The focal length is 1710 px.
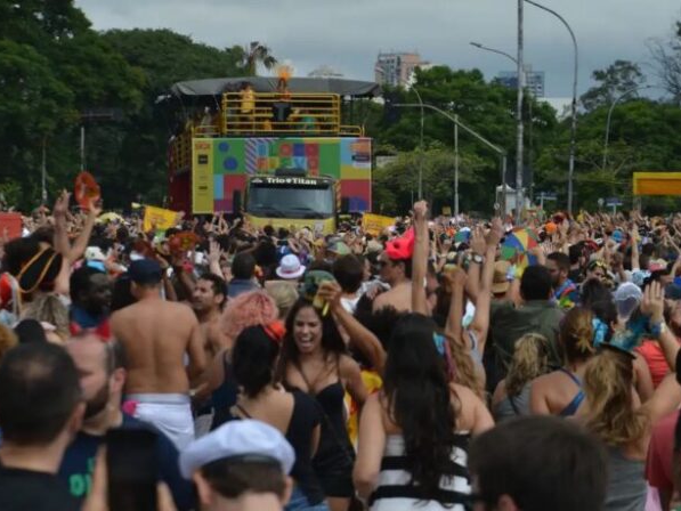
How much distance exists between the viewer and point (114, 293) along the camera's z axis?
9.64m

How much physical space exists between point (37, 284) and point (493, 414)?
9.56 ft

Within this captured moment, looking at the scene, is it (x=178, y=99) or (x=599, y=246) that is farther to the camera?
(x=178, y=99)

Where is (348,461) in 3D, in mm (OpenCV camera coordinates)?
(35, 893, 7431)

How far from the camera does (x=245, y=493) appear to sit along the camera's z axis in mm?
4052

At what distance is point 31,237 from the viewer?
35.0 ft

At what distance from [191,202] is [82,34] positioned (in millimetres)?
33488

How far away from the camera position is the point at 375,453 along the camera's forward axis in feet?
20.8

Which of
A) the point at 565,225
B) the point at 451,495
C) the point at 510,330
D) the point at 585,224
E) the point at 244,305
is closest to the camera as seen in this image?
the point at 451,495

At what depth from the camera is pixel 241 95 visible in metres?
37.6

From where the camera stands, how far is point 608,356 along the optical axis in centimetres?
727

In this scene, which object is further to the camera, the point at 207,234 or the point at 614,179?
the point at 614,179

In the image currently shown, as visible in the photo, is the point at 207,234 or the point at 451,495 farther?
the point at 207,234

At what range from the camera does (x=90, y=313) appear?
9.35 metres

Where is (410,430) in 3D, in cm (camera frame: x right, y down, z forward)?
(26, 65, 636)

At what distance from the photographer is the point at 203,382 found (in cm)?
869

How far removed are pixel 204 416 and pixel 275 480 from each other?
17.3 feet

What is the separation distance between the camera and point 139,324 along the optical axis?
8.77m

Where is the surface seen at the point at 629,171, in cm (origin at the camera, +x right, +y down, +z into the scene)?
(1277, -371, 7603)

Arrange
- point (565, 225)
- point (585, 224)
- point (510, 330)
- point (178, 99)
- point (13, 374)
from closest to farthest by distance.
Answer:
1. point (13, 374)
2. point (510, 330)
3. point (565, 225)
4. point (585, 224)
5. point (178, 99)

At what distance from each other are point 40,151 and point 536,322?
55970mm

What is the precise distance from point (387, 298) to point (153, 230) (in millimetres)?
15615

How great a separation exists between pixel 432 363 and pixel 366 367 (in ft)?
7.49
